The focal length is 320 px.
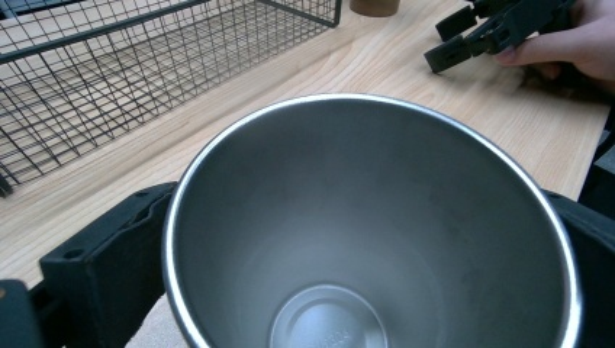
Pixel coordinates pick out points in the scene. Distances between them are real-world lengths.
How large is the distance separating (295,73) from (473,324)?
0.286 meters

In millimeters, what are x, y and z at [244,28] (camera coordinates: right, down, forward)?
(-76, -180, 388)

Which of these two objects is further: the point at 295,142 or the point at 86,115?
the point at 86,115

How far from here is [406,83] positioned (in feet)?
1.026

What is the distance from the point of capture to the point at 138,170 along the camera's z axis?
0.740 feet

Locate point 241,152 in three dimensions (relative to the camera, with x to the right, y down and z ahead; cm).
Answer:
(-1.6, -0.5, 7.8)

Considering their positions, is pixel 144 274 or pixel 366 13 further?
pixel 366 13

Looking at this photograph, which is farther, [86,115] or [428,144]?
[86,115]

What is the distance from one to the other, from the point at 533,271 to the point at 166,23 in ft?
1.484

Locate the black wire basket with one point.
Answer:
[109,80]

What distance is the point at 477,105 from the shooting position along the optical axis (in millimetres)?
292

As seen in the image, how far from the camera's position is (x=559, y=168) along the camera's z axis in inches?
9.44

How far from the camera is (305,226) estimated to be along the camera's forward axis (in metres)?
0.113

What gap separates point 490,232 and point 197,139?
0.726ft

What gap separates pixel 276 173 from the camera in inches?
3.56

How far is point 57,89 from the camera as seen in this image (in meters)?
0.288

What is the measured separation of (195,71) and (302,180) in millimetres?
266

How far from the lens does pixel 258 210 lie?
92 millimetres
